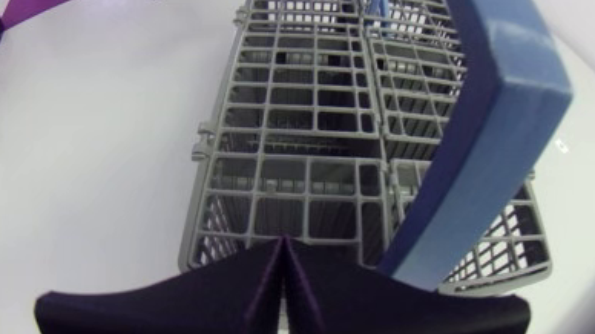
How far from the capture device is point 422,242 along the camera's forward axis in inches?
2.92

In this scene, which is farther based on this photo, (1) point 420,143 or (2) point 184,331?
(1) point 420,143

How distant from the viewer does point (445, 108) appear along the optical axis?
157 mm

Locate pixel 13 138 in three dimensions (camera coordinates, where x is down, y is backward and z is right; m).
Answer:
(-0.028, -0.284, -0.307)

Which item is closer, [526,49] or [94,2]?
[526,49]

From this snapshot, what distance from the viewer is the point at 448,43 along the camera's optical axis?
0.595 feet

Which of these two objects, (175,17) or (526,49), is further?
(175,17)

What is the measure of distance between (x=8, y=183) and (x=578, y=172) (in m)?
0.594

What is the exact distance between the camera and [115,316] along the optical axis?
0.039 metres

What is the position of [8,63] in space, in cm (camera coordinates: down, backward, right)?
(-14.6, -35.9, -41.8)

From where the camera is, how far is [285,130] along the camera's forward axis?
5.40 inches

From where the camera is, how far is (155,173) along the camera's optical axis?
0.890 feet

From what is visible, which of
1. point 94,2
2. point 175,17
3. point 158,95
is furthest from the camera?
point 94,2

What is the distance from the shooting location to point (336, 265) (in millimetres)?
75

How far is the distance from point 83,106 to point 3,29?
1.163ft

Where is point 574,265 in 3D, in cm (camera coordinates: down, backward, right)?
(9.2, -23.3, 25.0)

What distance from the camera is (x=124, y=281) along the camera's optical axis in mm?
219

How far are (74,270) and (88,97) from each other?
0.633ft

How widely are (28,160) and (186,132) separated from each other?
17.1 centimetres

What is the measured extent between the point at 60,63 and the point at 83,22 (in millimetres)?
98

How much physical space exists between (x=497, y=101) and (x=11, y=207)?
35.4 cm

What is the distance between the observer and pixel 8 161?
26.8 centimetres

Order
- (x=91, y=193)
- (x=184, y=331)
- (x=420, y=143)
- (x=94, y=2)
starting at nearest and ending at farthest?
(x=184, y=331) < (x=420, y=143) < (x=91, y=193) < (x=94, y=2)
